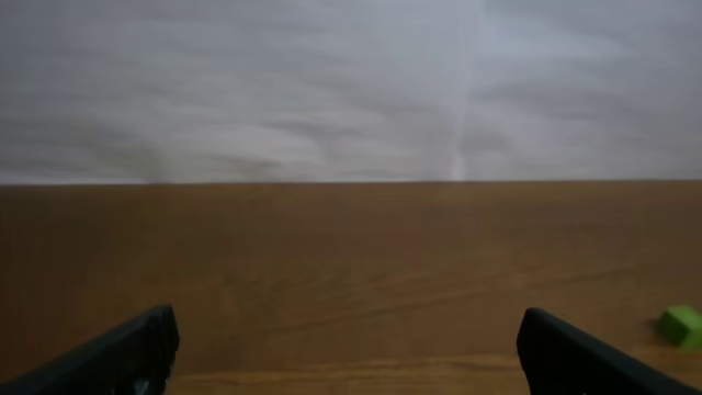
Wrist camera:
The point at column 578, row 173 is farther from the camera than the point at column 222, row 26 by 15.8 cm.
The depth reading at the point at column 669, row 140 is 67.6 cm.
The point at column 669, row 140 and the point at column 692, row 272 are 36.8 cm apart.
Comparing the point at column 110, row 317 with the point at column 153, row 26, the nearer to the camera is the point at column 110, row 317.
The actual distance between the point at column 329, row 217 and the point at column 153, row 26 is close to 39.1 cm.
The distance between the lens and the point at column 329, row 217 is 54.6 cm.
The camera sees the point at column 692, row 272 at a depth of 43.7 cm.
